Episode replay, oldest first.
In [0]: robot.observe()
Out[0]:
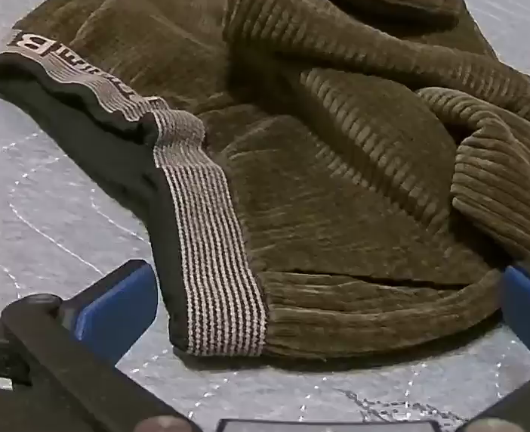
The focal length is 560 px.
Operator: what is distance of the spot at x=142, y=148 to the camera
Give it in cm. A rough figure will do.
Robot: That's 32 centimetres.
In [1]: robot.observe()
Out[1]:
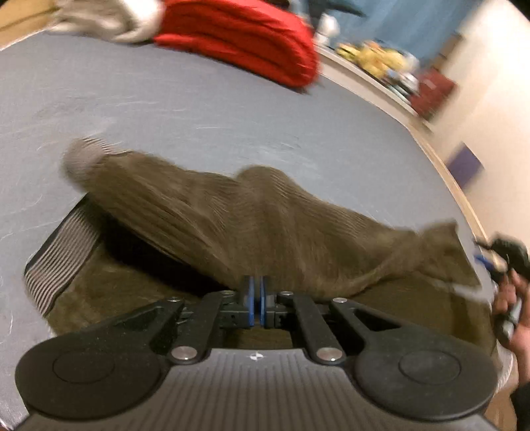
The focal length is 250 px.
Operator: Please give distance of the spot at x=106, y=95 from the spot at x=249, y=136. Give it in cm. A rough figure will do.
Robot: roughly 32 centimetres
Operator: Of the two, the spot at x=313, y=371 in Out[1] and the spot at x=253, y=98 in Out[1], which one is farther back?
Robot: That would be the spot at x=253, y=98 in Out[1].
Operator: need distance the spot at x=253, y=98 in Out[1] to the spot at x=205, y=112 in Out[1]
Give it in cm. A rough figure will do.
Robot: Close to 20 centimetres.
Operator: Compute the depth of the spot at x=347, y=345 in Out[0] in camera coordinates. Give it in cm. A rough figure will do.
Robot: I'd say 27 centimetres.
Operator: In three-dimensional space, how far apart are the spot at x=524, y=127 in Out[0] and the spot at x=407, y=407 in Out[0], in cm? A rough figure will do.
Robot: Roughly 19 centimetres.
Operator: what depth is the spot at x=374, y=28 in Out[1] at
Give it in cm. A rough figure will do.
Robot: 136 centimetres, roughly.
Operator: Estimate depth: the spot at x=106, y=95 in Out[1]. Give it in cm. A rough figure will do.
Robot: Around 39 centimetres.
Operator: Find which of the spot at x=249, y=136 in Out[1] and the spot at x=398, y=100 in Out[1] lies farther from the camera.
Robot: The spot at x=398, y=100 in Out[1] is deeper.
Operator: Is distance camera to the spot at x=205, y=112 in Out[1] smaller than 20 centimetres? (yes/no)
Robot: no
